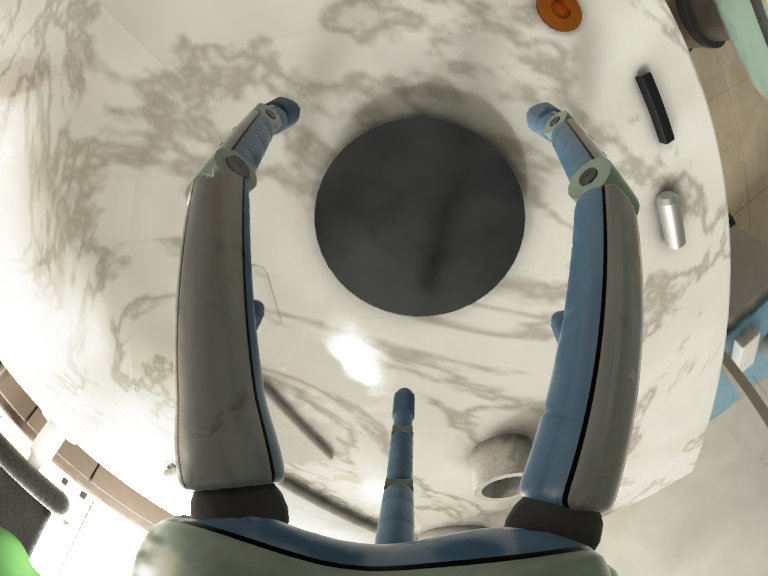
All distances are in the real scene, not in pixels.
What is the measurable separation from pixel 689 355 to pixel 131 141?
0.683 metres

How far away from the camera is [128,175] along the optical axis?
0.771ft

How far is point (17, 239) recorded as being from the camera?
0.940 ft

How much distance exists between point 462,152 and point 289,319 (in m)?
0.214

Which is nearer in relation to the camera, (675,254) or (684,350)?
(675,254)

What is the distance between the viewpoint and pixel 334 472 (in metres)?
0.460

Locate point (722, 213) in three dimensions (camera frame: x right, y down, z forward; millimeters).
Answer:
(347, -76, 198)

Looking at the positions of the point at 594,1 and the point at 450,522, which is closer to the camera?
the point at 594,1

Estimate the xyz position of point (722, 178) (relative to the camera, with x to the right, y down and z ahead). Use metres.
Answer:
(0.331, -0.107, 0.181)

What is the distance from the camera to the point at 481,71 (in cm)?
18.2

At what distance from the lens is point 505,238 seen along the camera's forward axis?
0.218 m

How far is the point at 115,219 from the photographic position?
0.260 metres

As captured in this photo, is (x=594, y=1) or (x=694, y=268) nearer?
(x=594, y=1)

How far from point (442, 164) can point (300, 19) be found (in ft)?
0.487

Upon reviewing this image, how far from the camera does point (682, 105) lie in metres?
0.161

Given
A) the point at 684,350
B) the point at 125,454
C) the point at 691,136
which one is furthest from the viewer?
the point at 125,454

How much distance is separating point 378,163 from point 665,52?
0.860ft

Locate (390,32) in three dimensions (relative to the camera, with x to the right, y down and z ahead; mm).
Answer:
(4, -172, 173)

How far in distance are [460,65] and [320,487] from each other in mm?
621

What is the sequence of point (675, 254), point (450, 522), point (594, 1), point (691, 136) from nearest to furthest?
point (594, 1) → point (691, 136) → point (675, 254) → point (450, 522)

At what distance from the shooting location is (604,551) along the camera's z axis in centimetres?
135.2

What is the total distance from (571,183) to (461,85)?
0.166 m

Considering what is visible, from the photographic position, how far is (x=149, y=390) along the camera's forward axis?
1.345 feet
